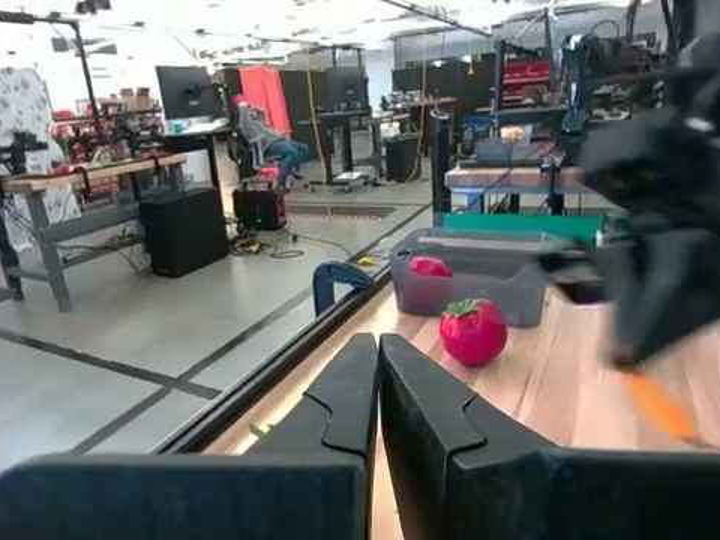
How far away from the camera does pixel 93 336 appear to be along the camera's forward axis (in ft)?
9.04

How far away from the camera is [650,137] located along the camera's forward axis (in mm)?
267

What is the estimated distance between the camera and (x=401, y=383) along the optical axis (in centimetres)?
8.0

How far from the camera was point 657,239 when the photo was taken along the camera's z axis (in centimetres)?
27.6

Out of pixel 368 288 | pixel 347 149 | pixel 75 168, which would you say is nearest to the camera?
pixel 368 288

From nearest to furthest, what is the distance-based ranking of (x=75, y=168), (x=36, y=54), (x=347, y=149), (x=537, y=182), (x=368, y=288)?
(x=368, y=288)
(x=537, y=182)
(x=75, y=168)
(x=36, y=54)
(x=347, y=149)

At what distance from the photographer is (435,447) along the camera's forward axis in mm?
64

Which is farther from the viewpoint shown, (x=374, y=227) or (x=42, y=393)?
(x=374, y=227)

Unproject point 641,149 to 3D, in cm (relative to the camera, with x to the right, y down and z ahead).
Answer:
(15.2, -6.5, 26.9)

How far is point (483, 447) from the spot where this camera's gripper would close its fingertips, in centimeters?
5.1

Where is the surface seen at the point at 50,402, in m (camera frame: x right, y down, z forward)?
(-1.402, 0.600, 2.107)

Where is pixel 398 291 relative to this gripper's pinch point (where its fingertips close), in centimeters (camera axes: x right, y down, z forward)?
(4.4, 0.9, 53.2)

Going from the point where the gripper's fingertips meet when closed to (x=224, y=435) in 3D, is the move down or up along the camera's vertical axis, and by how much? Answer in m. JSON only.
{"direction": "down", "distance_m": 0.125}

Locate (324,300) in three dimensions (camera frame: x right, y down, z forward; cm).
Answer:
(-5.4, 4.6, 72.8)

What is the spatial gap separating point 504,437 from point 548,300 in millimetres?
628

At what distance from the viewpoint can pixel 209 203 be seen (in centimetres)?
390.4

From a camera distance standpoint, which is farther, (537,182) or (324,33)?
(324,33)

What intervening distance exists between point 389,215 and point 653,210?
4800 millimetres

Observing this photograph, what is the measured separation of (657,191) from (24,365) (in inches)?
117.59

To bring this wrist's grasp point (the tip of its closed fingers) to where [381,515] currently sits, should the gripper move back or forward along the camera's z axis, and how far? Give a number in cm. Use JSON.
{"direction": "forward", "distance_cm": 22.0}

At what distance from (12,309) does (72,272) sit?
73.7 cm

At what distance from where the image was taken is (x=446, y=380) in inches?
3.17

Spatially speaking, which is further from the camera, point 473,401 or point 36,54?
point 36,54

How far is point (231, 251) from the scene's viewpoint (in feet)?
14.09

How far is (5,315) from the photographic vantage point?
3142 mm

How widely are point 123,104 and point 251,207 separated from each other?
1.44 metres

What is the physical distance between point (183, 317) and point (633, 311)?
2986mm
